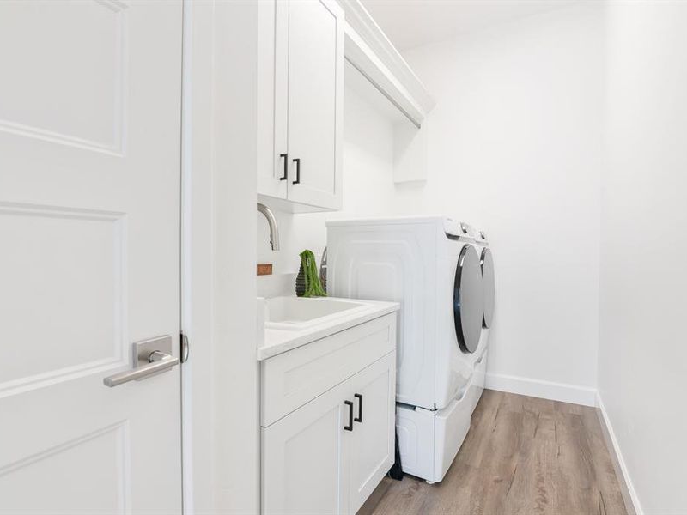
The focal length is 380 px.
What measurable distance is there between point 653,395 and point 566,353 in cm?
152

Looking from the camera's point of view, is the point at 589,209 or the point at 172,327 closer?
the point at 172,327

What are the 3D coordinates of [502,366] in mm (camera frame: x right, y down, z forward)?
(1240, 845, 2898)

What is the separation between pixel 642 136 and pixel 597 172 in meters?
1.24

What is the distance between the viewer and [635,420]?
150cm

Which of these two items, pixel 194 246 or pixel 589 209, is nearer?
pixel 194 246

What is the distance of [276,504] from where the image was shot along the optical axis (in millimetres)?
1012

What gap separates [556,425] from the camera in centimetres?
231

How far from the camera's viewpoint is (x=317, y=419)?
117 centimetres

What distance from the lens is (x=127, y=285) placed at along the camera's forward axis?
26.8 inches

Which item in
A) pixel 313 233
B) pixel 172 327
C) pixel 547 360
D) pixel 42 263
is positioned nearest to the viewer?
pixel 42 263

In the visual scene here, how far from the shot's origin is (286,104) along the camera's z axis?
1.41m

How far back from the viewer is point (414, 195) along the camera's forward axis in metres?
3.26

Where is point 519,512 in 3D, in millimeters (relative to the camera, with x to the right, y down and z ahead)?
(730, 1056, 1539)

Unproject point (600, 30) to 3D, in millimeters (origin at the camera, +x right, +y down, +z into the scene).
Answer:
(1784, -1574, 2575)

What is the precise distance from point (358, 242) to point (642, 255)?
1187 millimetres

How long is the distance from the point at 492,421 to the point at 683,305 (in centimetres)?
160

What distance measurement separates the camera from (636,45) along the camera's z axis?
1616 mm

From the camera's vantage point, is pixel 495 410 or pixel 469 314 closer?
pixel 469 314

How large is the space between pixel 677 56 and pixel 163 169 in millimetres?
1493

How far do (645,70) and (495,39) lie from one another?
1720mm

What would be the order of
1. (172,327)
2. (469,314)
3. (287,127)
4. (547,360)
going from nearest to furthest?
(172,327) < (287,127) < (469,314) < (547,360)

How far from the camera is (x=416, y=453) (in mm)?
1747
